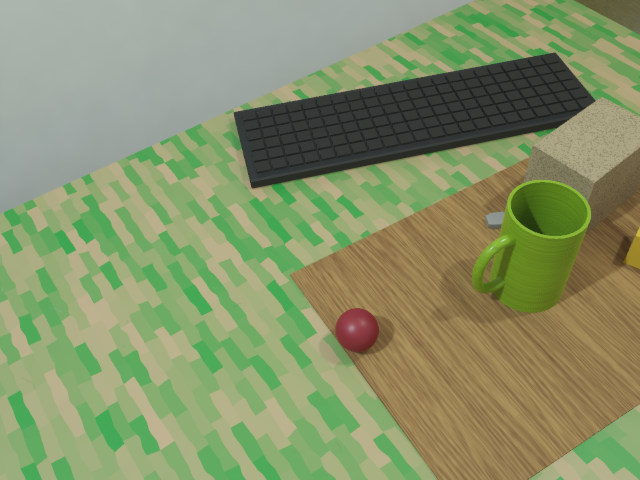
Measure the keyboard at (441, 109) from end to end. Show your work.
Real size ≈ 43.0 cm
Edge pixels: (242, 150), (580, 82)
Size in pixels = √((580 − 242)² + (150 − 82)²) = 345 px
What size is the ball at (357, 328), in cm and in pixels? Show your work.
Real size ≈ 3.8 cm
Edge pixels: (357, 308), (357, 351)
Size in pixels = 351 − 308 = 43 px
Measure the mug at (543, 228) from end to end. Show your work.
Real size ≈ 12.4 cm
Edge pixels: (506, 304), (565, 185)
Size in pixels = √((565 − 506)² + (304 − 185)²) = 133 px
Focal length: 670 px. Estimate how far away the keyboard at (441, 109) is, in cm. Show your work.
Depth = focal length × real size ÷ size in pixels = 670 × 43.0 ÷ 345 = 83.5 cm
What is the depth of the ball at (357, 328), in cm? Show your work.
Depth = focal length × real size ÷ size in pixels = 670 × 3.8 ÷ 43 = 59.2 cm
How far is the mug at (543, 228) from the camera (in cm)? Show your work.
Depth = focal length × real size ÷ size in pixels = 670 × 12.4 ÷ 133 = 62.5 cm
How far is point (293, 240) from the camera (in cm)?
71.6
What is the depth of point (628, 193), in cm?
71.5
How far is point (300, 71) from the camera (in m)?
1.036
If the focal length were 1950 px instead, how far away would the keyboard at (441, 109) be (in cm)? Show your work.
Depth = focal length × real size ÷ size in pixels = 1950 × 43.0 ÷ 345 = 243.0 cm
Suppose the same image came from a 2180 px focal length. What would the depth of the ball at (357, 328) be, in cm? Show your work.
Depth = focal length × real size ÷ size in pixels = 2180 × 3.8 ÷ 43 = 192.7 cm
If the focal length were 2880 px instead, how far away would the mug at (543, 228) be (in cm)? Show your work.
Depth = focal length × real size ÷ size in pixels = 2880 × 12.4 ÷ 133 = 268.5 cm
